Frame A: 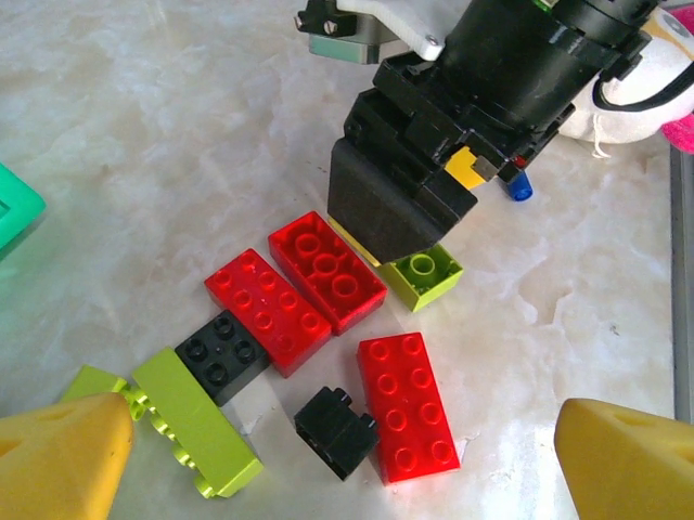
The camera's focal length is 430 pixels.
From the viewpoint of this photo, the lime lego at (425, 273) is 8.8in away.
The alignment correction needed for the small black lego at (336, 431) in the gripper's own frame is 0.1in left and 2.6in down.
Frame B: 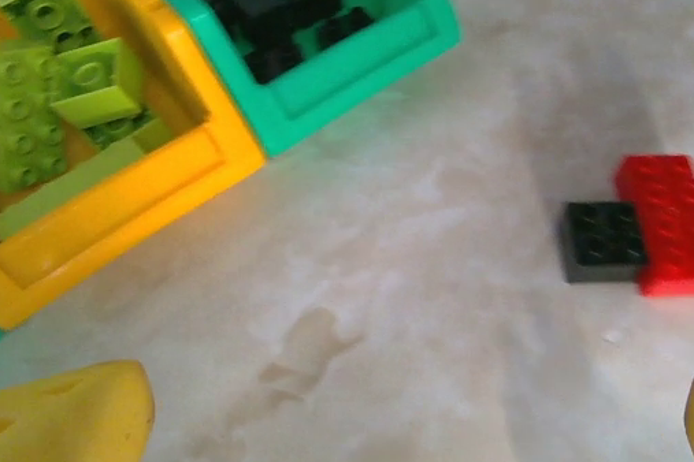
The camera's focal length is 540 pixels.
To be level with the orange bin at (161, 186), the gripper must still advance 5.2in.
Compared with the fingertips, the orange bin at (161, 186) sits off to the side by 4.2in left.
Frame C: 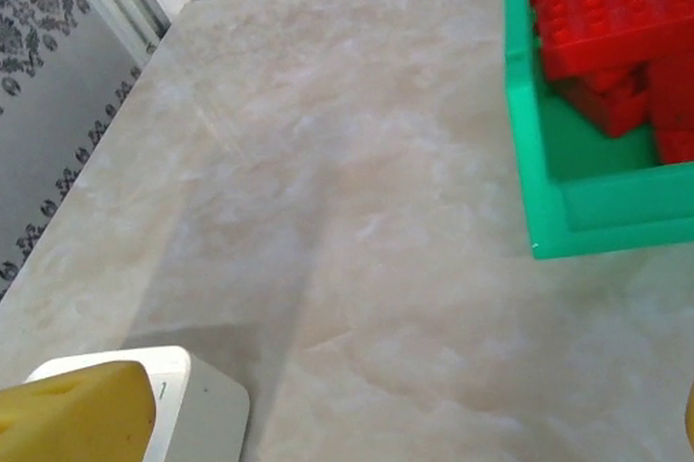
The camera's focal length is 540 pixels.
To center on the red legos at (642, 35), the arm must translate right.
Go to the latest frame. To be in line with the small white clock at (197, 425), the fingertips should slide 3.1in left.
